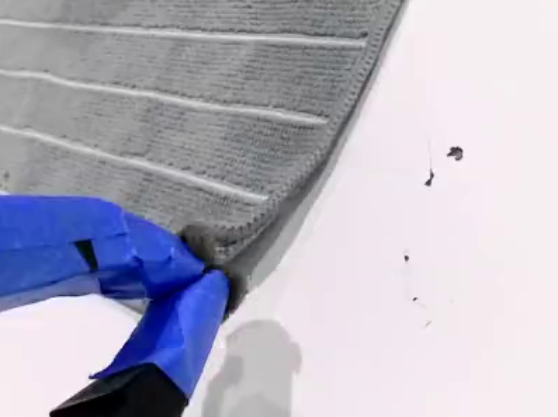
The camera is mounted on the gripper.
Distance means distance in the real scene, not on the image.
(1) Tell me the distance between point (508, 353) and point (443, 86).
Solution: I get 7 cm.
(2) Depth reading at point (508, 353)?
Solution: It's roughly 13 cm from the lens.
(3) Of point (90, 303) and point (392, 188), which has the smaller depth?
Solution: Point (392, 188) sits closer.
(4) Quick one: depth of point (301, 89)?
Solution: I'd say 18 cm.
